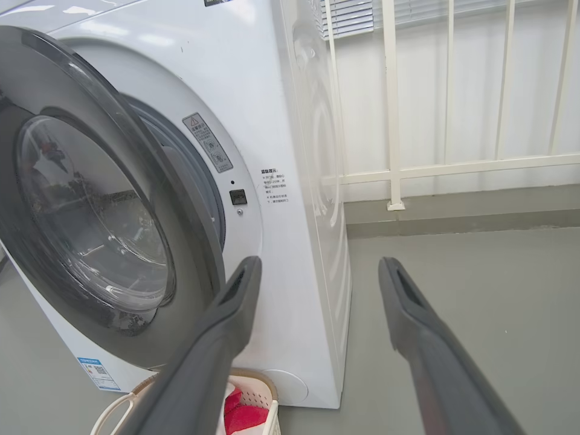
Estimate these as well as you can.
Query: What is the distance between the spot at pixel (331,249) and the washing machine at pixel (299,229), measured point to point? Give it in centimeters. Round it.
Result: The distance from the spot at pixel (331,249) to the washing machine at pixel (299,229) is 19 centimeters.
Query: I'd like the distance from the camera to the white railing at pixel (467,162). Give it in centimeters. Round it.
Result: The camera depth at the white railing at pixel (467,162) is 123 centimeters.
Query: For this image, determine the depth of the red-and-white clothes at pixel (241,417). Give it in centimeters. Round it.
Result: The camera is separated from the red-and-white clothes at pixel (241,417) by 52 centimeters.
Query: In this photo, does the spot at pixel (477,96) lie less than 200 centimeters from the point the shot was taken from? Reply YES or NO.
Result: YES
